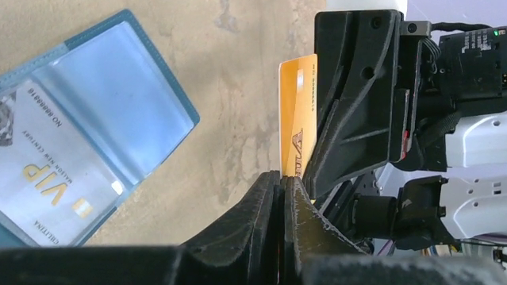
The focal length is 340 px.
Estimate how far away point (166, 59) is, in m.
0.277
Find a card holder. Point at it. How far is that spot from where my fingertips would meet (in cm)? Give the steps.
Where the fingertips would meet: at (281, 182), depth ≈ 14.8 cm
Card holder: at (73, 125), depth ≈ 20.4 cm
Forward = object depth - fingertip depth = 20.4 - 14.8 = 5.6 cm
Right of the fingertips ≈ -12.9 cm
Down from the fingertips ≈ -2.5 cm
Straight-line distance = √(forward² + right² + down²) = √(5.6² + (-12.9)² + (-2.5)²) = 14.3 cm
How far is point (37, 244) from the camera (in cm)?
18.5
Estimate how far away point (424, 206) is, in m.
0.435
